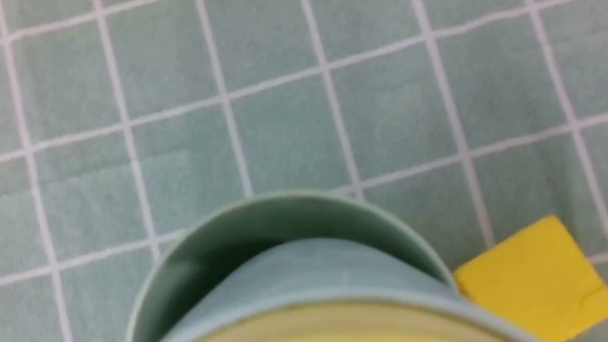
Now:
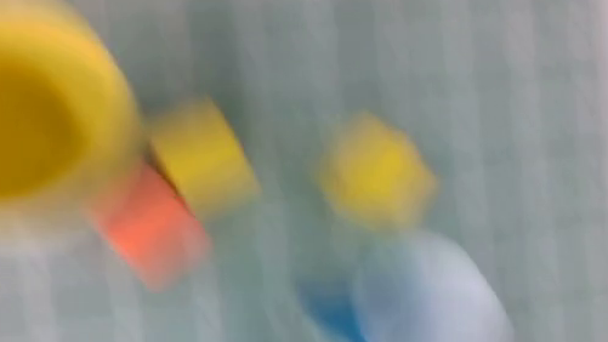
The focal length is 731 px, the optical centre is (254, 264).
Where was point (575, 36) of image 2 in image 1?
out of view
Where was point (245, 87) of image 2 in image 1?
out of view
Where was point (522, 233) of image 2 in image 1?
out of view
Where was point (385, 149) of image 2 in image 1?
out of view
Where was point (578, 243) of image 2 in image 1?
out of view
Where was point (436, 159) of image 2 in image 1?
out of view
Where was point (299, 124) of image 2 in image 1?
out of view
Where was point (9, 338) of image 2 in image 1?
out of view
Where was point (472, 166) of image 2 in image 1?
out of view
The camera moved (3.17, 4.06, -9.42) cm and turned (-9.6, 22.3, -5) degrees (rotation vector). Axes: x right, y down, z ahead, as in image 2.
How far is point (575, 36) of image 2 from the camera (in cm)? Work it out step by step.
Same point in image 1: out of view, so can't triangulate
Depth by eye ≈ 45.8 cm
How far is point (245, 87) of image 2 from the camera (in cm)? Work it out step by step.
Same point in image 1: out of view, so can't triangulate
Depth by eye ≈ 39.4 cm
